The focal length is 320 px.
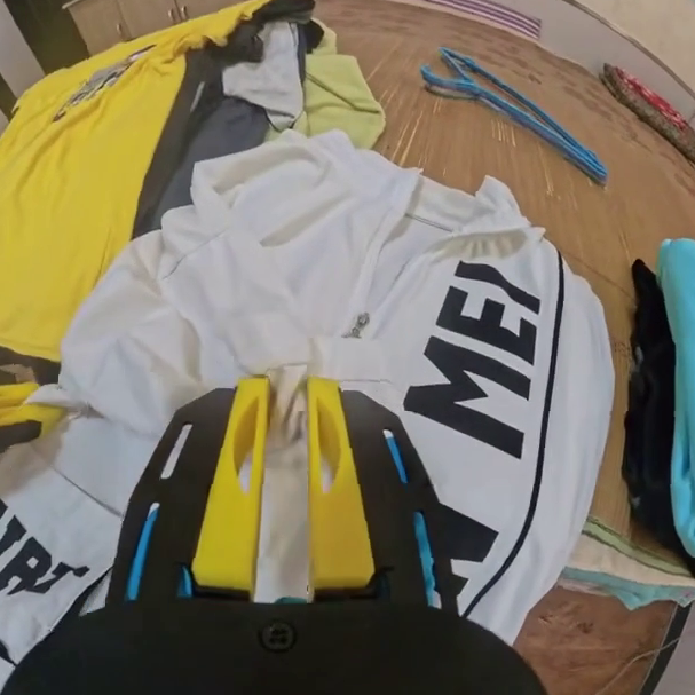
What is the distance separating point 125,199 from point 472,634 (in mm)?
386

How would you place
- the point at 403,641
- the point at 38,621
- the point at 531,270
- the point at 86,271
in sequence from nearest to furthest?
the point at 403,641 → the point at 38,621 → the point at 86,271 → the point at 531,270

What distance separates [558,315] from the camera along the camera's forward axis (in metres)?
0.270

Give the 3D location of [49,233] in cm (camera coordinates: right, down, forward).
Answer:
(-31.1, -13.9, 23.8)

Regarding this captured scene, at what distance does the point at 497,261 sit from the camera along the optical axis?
0.969 ft

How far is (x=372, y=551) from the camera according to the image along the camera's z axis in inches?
2.41

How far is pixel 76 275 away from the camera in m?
0.231

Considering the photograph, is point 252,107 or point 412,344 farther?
point 252,107

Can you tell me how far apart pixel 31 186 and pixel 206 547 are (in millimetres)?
477

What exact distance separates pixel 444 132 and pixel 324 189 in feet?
0.929

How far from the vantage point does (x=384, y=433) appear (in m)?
0.094

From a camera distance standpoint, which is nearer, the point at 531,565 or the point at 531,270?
the point at 531,565

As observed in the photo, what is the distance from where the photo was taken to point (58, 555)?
0.127 metres

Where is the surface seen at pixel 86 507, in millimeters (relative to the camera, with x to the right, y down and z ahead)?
(-180, 112, 156)

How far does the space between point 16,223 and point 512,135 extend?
0.744 meters

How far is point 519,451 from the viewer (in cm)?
20.0

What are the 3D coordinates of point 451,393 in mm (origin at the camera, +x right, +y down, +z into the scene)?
(74, 30, 222)

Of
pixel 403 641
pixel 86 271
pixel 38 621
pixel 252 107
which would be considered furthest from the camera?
pixel 252 107

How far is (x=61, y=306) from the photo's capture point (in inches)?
8.70

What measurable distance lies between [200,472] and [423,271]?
25.1 cm

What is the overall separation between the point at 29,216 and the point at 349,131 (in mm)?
418

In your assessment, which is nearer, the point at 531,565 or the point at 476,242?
the point at 531,565

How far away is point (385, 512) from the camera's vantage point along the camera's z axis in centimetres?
7.0
